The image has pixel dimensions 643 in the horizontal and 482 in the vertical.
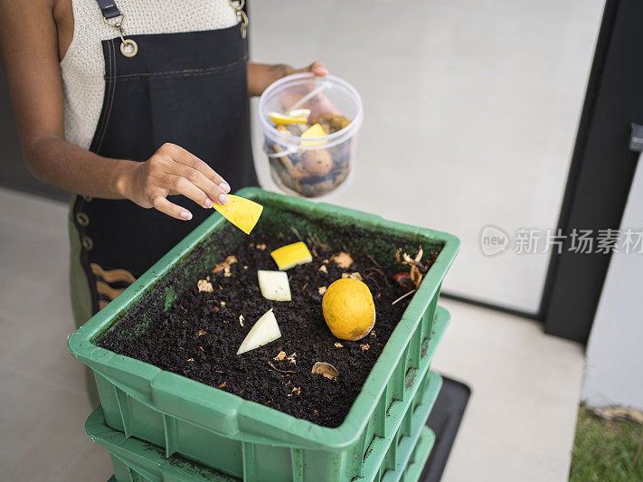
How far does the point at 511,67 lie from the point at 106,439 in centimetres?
214

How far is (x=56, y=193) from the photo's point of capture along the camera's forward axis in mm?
2419

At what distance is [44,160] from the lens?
1021 millimetres

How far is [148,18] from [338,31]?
161 cm

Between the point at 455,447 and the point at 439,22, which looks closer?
the point at 455,447

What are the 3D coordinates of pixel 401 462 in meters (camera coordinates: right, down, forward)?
(0.14, 0.39, 1.04)

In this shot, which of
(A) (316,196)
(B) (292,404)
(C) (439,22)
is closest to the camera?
(B) (292,404)

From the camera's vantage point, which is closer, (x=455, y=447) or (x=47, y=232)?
(x=455, y=447)

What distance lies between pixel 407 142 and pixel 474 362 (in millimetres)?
1006

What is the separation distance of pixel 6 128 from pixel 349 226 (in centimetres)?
184

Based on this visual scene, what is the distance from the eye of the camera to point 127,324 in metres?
0.90

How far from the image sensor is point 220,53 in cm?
117

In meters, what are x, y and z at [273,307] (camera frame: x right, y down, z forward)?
(-0.08, 0.11, 0.99)

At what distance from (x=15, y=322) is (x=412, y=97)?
174 cm

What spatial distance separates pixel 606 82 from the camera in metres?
1.45

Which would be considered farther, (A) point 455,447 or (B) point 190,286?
(A) point 455,447

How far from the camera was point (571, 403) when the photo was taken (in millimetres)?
1715

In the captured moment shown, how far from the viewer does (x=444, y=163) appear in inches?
93.1

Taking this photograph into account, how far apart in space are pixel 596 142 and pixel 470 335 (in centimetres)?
72

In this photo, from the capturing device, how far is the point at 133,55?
1.08m

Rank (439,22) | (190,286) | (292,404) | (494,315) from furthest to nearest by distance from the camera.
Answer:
(439,22) > (494,315) > (190,286) > (292,404)

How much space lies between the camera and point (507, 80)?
2.42 metres

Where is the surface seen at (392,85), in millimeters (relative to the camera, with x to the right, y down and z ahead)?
(304, -661, 2501)
